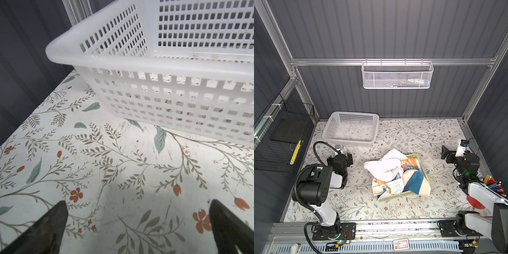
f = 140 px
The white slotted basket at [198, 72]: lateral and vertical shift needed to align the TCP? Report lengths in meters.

Getting the TCP in line with the white slotted basket at [198, 72] takes 0.038 m to the right and 0.077 m up.

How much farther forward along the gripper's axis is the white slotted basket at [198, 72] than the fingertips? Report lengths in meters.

Moving straight along its axis, the tool tip reaches the level of the white slotted basket at [198, 72] after 0.029 m.

